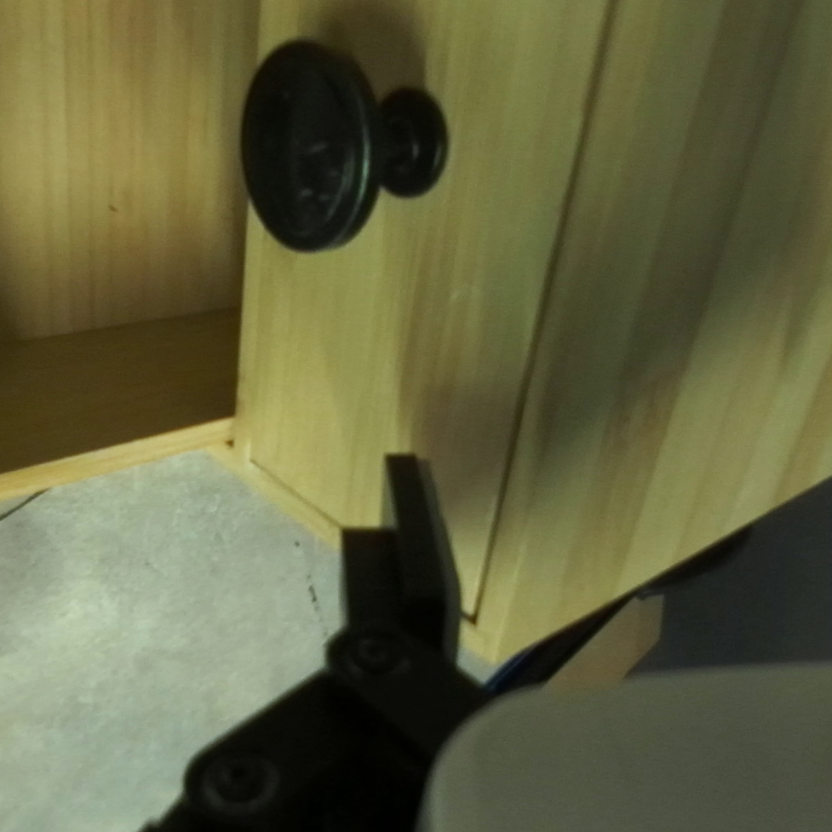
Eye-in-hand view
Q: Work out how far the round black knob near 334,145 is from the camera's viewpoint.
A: 14.3 centimetres
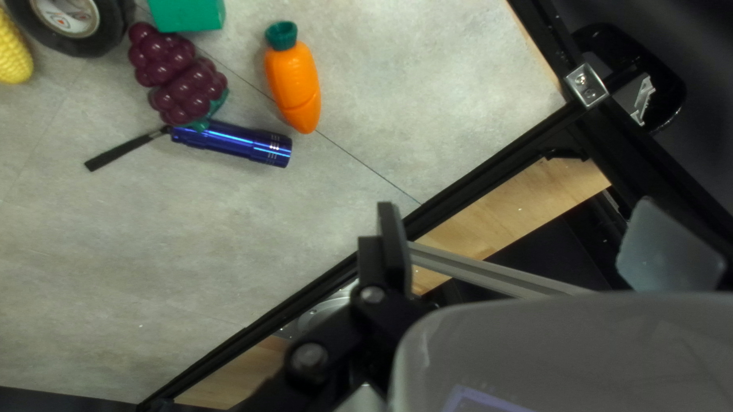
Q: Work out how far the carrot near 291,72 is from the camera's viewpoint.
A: 26.6 centimetres
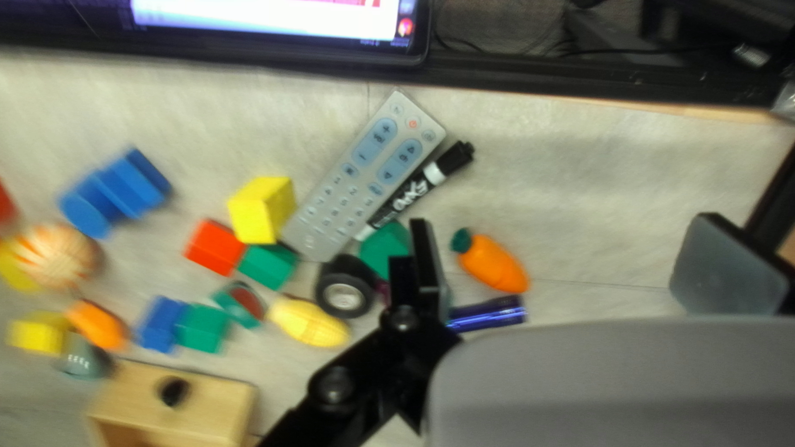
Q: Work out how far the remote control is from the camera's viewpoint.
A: 32.0 centimetres
